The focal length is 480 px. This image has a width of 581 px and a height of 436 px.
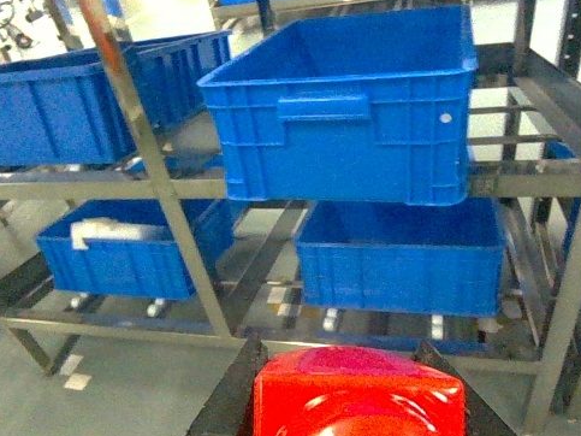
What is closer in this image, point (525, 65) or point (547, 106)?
point (547, 106)

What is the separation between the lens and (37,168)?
949 mm

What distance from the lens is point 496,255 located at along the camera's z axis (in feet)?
2.988

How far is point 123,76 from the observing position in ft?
2.346

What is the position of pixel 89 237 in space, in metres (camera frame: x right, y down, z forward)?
(-0.487, 0.050, 1.170)

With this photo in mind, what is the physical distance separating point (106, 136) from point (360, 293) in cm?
60.0

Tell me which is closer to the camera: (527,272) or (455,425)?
(455,425)

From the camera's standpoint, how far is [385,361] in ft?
0.257

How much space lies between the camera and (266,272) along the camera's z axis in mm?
1309

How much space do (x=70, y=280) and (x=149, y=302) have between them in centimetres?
34.4

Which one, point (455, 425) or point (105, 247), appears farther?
point (105, 247)

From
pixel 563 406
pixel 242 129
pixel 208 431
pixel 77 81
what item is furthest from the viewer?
pixel 563 406

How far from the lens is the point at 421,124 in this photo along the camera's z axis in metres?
0.548

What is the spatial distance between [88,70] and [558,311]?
88.4cm

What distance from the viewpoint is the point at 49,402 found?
1342 millimetres

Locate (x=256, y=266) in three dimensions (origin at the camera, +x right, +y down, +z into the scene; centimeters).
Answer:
(-8.8, 12.9, 125.0)

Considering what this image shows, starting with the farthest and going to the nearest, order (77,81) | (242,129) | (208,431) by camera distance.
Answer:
(77,81)
(242,129)
(208,431)

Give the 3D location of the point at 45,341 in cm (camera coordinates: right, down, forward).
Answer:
(-79.8, 40.3, 154.9)

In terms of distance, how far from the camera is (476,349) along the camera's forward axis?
3.069 ft

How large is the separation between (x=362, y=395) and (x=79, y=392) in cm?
150.0

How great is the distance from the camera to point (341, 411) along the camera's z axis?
6.7 centimetres

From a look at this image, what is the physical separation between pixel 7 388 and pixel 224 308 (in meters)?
0.870

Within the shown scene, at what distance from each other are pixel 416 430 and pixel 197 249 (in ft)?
2.840
